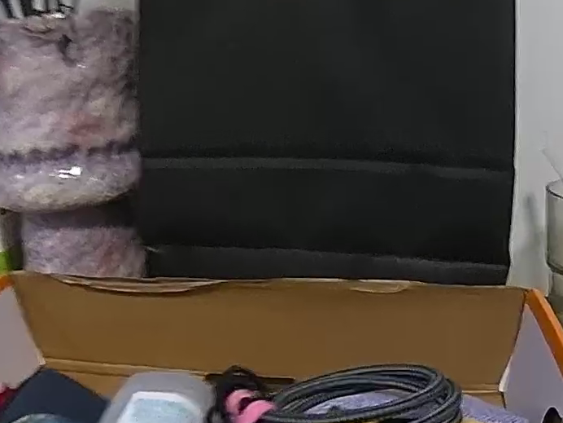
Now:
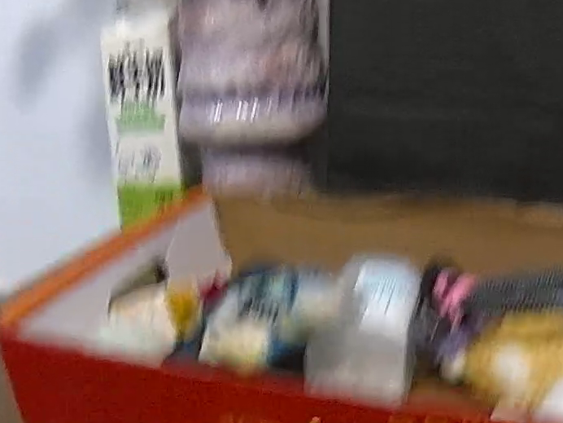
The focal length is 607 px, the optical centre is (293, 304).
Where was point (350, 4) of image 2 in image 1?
[159, 45]
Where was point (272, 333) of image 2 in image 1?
out of view
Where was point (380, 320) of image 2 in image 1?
out of view
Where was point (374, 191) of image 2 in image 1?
[198, 256]
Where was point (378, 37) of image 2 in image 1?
[191, 81]
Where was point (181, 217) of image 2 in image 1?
out of view
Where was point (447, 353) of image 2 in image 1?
out of view
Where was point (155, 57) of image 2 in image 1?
out of view
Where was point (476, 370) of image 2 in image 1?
out of view
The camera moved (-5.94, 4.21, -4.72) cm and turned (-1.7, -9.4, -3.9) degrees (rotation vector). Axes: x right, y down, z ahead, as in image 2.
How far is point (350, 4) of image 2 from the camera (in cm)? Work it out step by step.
Same point in image 1: (159, 45)
Lens distortion: too large to triangulate
Estimated depth ≈ 42.5 cm
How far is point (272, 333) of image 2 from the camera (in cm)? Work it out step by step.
Same point in image 1: out of view, so can't triangulate
Estimated depth ≈ 23.7 cm
